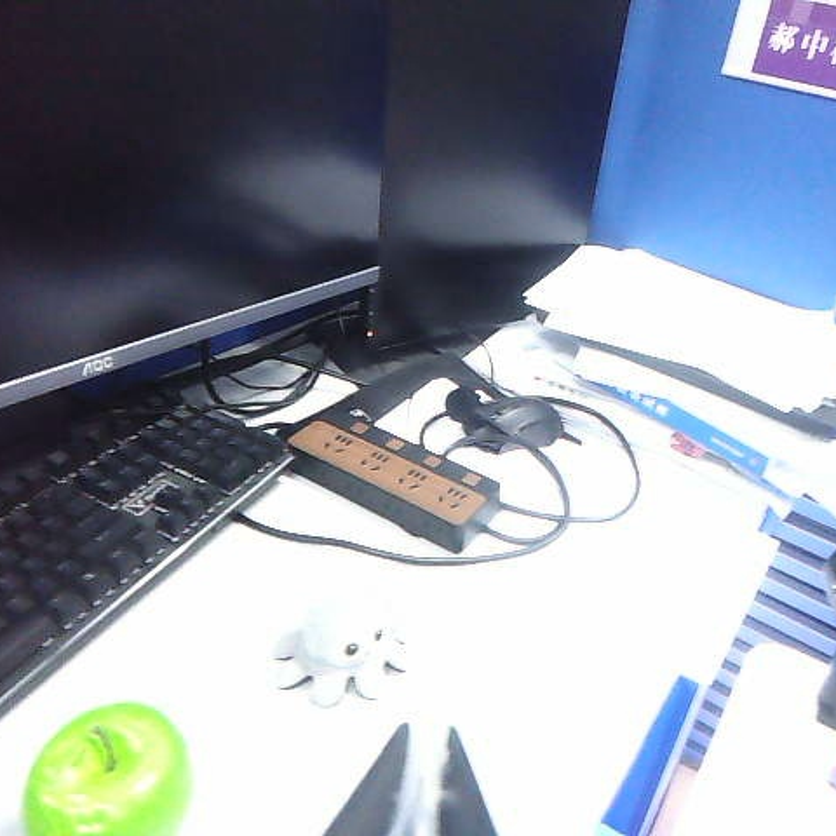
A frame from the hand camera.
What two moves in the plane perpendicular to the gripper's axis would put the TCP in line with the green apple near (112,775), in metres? 0.184 m to the left / 0.261 m down
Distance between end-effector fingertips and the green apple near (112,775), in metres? about 0.371 m
